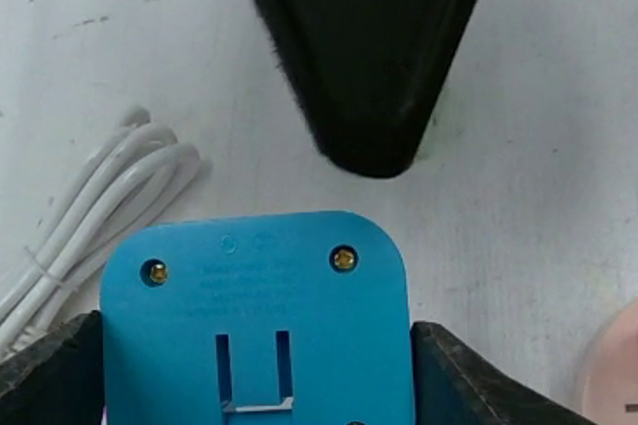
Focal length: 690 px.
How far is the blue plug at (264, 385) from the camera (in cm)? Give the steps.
True span: about 6.1 cm
Opposite edges: (107, 394), (410, 377)
Apparent span = sqrt((410 - 107)^2 + (394 - 377)^2) = 303 px
Distance from the camera = focal length * true span / apparent span = 690 * 6.1 / 303 = 13.9 cm
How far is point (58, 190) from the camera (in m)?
0.335
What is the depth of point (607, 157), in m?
0.262
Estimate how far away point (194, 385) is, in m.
0.139
